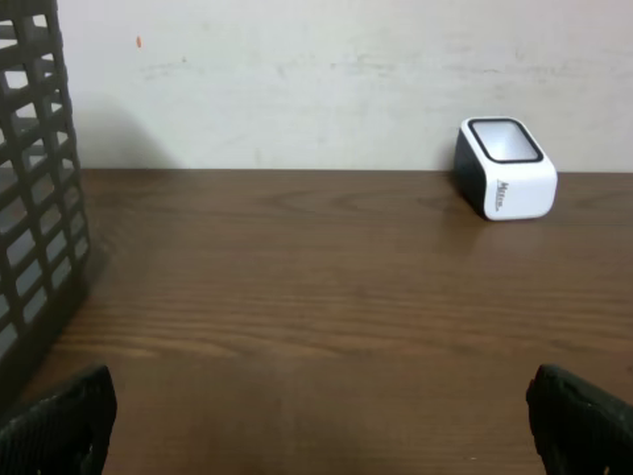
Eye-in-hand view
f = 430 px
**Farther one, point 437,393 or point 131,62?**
Point 131,62

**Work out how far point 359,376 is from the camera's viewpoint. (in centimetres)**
30.1cm

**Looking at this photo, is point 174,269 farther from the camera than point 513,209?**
No

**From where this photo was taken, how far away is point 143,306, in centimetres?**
35.8cm

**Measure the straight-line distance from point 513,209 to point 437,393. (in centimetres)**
27.3cm

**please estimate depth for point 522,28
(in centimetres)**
52.0cm

